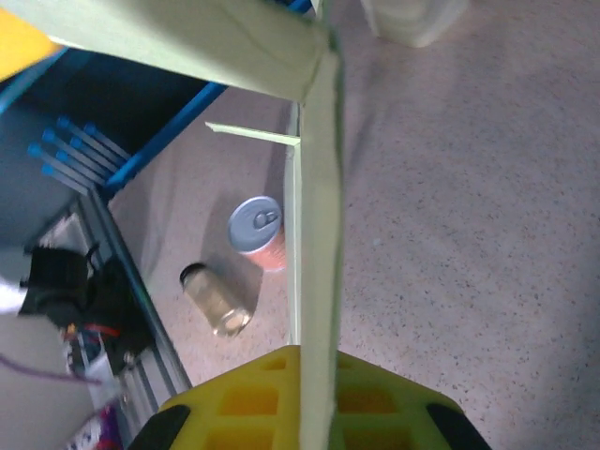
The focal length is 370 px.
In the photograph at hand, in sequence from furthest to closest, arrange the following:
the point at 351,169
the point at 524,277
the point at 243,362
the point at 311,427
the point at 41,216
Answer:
1. the point at 41,216
2. the point at 351,169
3. the point at 243,362
4. the point at 524,277
5. the point at 311,427

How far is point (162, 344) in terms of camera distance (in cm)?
49.6

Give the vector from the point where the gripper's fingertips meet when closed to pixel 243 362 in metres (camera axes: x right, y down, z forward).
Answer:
(-0.070, 0.123, 0.340)

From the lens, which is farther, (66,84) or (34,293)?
(66,84)

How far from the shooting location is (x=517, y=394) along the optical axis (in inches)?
12.31

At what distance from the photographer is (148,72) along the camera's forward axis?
68.6 cm

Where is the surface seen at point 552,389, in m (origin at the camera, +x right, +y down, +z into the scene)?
(0.211, 0.135, 0.304)

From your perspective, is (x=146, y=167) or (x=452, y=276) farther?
(x=146, y=167)

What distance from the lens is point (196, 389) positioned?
6.9 centimetres

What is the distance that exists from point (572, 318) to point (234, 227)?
356 millimetres

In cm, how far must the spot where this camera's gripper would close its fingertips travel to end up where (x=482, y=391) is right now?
30.1

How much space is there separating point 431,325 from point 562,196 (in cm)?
18.6

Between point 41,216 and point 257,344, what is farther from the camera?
point 41,216

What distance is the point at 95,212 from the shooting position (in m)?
0.705

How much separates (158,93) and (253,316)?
1.670 feet

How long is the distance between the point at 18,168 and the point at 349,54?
2.011ft

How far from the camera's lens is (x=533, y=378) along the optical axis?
0.312 m

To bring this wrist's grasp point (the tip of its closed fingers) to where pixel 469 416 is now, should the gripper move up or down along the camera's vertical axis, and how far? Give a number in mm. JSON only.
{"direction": "down", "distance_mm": 131}

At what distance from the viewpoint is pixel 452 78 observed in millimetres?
489

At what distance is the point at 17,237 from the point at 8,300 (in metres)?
0.391

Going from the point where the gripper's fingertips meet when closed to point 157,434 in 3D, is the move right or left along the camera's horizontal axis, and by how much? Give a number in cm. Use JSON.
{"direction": "left", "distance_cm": 2.3}

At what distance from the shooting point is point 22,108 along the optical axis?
604 mm

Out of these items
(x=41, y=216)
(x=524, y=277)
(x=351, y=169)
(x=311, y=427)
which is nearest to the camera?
(x=311, y=427)

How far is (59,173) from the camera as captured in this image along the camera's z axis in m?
0.696

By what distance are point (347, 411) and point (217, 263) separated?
1.525 ft

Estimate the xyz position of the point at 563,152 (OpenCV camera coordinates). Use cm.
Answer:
(27.9, -8.1, 38.5)

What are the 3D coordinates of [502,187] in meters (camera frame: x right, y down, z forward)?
(0.219, -0.044, 0.396)
